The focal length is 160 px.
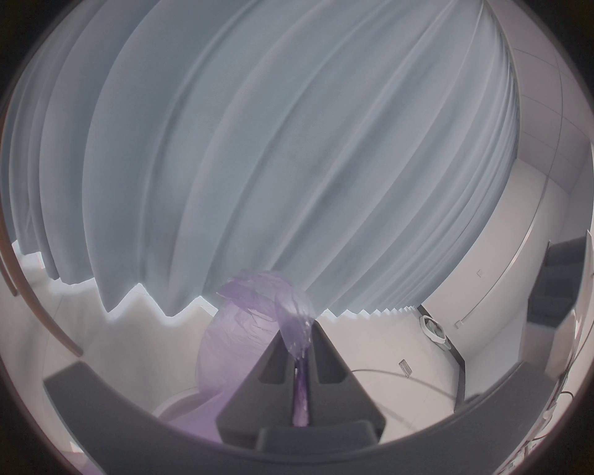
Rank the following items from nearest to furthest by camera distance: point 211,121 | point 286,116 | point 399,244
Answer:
point 211,121 < point 286,116 < point 399,244

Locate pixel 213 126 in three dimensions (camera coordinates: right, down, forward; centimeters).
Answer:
(-11.8, -15.8, 18.3)

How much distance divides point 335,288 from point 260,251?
0.376 m

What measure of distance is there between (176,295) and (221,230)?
9.04 inches

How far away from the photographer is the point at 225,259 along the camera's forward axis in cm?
38.6

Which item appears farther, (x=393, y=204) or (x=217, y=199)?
(x=393, y=204)

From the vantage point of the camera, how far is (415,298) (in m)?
1.270

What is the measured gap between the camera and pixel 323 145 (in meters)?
0.271

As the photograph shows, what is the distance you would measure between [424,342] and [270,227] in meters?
1.707

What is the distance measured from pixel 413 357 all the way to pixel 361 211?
1206mm

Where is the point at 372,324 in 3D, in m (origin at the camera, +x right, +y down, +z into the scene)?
(0.501, 0.569, 0.918)

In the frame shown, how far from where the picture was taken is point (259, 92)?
187mm

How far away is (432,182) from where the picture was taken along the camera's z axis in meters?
0.428

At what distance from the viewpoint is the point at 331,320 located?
77.9 cm

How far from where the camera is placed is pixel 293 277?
48.0 centimetres

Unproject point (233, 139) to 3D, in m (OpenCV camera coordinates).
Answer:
(-0.101, -0.158, 0.221)

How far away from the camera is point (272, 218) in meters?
0.329

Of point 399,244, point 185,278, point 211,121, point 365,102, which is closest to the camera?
point 211,121

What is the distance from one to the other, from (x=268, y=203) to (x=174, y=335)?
1.535 ft

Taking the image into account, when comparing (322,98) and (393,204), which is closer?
(322,98)

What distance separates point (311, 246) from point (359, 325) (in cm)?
73.4

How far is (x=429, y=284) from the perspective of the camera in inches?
46.24

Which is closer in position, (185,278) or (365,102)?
(365,102)
